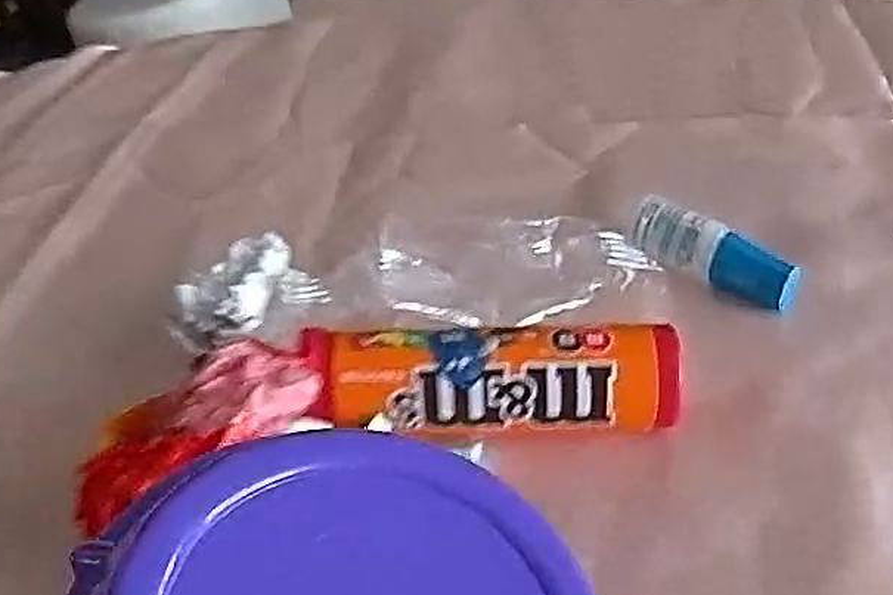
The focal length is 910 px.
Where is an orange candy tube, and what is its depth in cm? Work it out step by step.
Pixel: (552, 378)
Edges: (323, 384), (680, 376)
Span in pixels = √((680 - 323)² + (384 - 376)²) = 357 px
Actual span ≈ 9.0 cm
Depth = focal length · actual span / span in pixels = 910 · 9.0 / 357 = 22.9 cm
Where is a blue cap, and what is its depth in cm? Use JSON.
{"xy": [741, 265], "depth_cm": 25.1}
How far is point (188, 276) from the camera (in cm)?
32.9
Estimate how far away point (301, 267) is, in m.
0.317
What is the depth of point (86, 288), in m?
0.339
